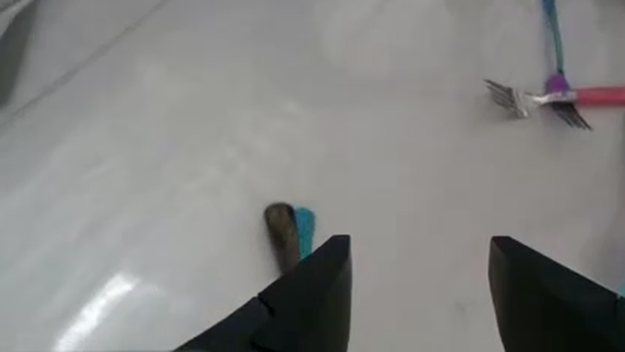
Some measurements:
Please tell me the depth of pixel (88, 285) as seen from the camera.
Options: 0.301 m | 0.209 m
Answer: 0.301 m
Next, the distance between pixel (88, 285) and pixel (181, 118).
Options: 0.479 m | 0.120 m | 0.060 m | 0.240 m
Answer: 0.120 m
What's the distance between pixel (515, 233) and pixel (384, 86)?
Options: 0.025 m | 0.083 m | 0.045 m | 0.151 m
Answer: 0.151 m
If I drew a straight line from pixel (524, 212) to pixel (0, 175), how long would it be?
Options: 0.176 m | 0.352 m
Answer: 0.352 m
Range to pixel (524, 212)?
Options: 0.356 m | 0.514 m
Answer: 0.356 m
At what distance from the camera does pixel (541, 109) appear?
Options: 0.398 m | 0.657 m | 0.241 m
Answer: 0.398 m
